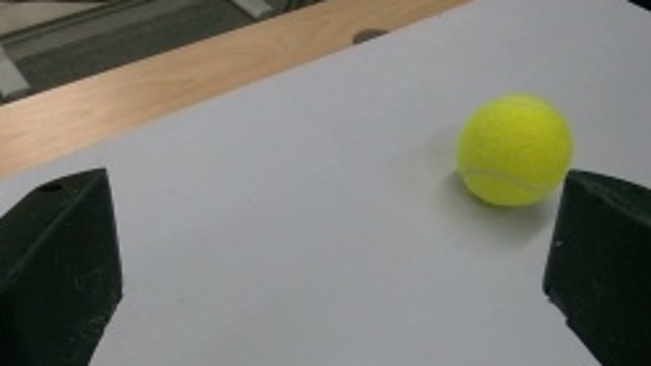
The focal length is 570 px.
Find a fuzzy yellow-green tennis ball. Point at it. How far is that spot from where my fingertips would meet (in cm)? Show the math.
Where the fingertips would meet: pixel (323, 227), depth ~ 10.8 cm
Fuzzy yellow-green tennis ball: pixel (514, 136), depth ~ 31.3 cm
Forward = object depth - fingertip depth = 31.3 - 10.8 = 20.5 cm
Right of the fingertips ~ 11.6 cm
Down from the fingertips ~ -6.0 cm
Total distance = sqrt(forward**2 + right**2 + down**2) = sqrt(20.5**2 + 11.6**2 + (-6.0)**2) = 24.3 cm
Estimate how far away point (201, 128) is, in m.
0.39
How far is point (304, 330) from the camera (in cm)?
28.9
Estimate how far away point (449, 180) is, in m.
0.37
